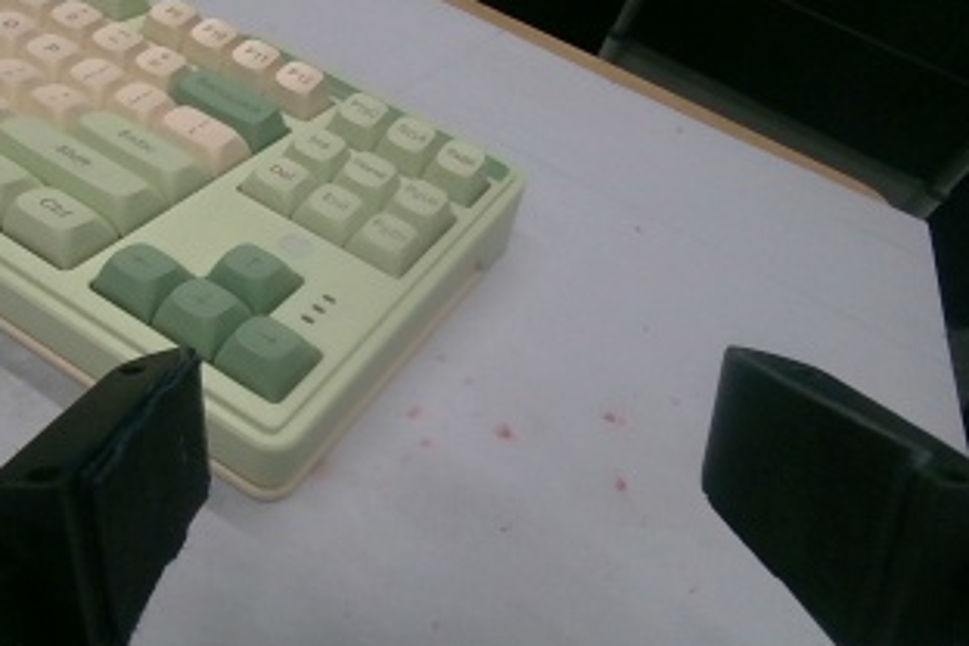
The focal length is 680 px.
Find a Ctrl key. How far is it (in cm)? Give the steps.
Position in the image: (54, 225)
Endpoints: (17, 200), (94, 252)
Size in pixels = √((94 − 17)² + (252 − 200)²) = 93 px
True size ≈ 2.2 cm
Distance from the camera = focal length × true size / size in pixels = 680 × 2.2 / 93 = 16.1 cm
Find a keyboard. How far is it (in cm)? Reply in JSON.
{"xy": [135, 175], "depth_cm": 18.6}
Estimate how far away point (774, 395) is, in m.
0.086
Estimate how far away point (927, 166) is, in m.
1.389
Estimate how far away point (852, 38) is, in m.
1.338
